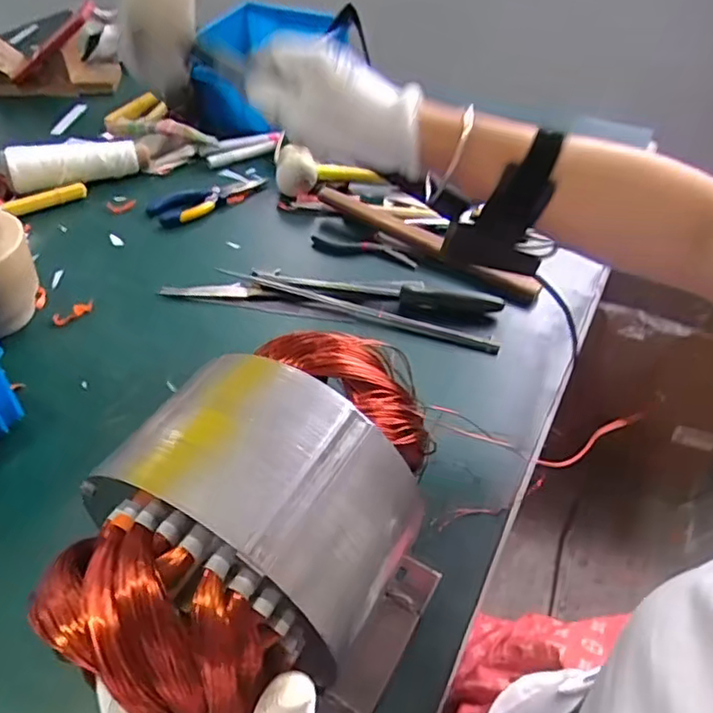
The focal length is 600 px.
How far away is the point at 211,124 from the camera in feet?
2.835

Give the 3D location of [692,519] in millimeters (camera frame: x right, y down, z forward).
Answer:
(757, 369, 1370)

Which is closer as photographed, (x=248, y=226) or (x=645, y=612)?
(x=645, y=612)

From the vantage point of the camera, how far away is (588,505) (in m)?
1.383

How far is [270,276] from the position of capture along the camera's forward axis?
64.0 cm

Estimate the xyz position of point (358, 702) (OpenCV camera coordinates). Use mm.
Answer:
(1, 198, 334)

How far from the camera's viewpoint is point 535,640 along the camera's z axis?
20.34 inches

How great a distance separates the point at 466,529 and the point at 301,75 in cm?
34.2

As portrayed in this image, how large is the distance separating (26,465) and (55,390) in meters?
0.083

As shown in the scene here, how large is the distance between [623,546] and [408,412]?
1.213 m

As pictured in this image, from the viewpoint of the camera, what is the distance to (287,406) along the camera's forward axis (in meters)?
0.271

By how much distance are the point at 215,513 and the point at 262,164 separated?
2.178 feet

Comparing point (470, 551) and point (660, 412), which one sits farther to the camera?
point (660, 412)

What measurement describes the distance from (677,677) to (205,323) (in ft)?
1.599

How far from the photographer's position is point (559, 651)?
50.3 cm

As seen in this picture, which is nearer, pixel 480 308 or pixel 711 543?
pixel 480 308

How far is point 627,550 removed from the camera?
131.8cm

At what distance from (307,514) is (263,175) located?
0.640 m

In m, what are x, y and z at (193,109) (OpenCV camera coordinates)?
(-0.229, -0.345, 0.853)

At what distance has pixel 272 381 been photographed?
280 mm

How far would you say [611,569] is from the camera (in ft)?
4.164

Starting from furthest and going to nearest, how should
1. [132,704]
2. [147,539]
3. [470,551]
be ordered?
[470,551] > [147,539] > [132,704]

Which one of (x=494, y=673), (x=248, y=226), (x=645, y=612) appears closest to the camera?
(x=645, y=612)
